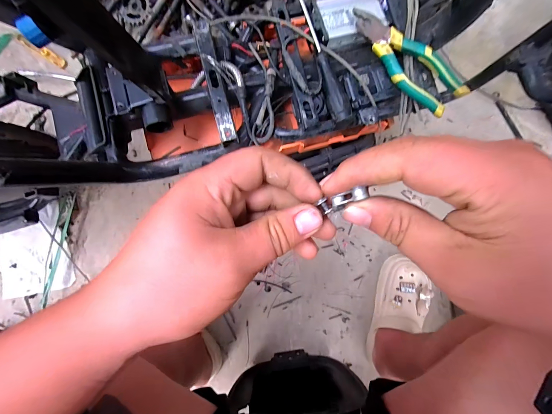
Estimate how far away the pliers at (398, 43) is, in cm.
38.9
